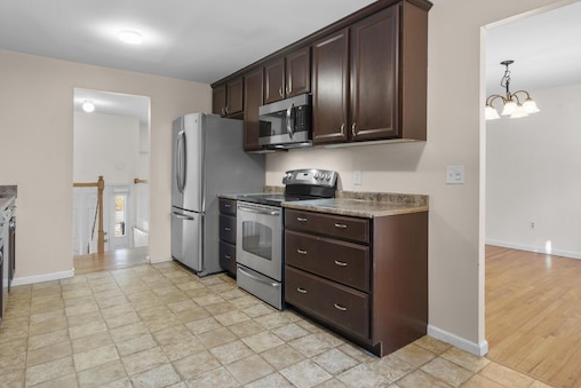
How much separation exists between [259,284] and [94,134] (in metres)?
5.41

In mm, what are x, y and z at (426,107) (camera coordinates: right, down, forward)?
(937, -603, 2362)

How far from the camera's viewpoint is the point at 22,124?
135 inches

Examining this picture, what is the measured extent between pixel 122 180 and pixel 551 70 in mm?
7232

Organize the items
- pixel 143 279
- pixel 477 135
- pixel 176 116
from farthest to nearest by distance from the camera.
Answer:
pixel 176 116 → pixel 143 279 → pixel 477 135

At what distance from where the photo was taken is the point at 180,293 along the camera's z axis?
321 cm

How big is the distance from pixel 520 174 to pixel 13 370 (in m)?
5.80

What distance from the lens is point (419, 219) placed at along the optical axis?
7.63 ft

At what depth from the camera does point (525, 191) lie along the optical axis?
4902mm

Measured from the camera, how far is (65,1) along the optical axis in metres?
2.37

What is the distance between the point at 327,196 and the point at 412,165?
2.93ft

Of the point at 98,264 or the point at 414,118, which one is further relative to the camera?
the point at 98,264

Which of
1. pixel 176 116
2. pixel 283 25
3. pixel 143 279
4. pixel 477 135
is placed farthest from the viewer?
pixel 176 116

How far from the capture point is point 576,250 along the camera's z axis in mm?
4460

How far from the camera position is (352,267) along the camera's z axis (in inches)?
85.0

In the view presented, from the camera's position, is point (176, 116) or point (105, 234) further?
point (105, 234)

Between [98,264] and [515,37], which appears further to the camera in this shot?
[98,264]

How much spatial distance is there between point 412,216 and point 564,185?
359cm

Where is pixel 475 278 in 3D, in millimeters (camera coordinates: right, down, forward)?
(1139, 518, 2153)

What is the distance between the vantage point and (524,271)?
3.86 metres

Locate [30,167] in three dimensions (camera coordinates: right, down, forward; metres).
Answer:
(-2.57, -0.27, 3.50)

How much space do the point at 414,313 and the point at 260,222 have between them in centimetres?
138

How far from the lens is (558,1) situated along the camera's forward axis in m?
1.77
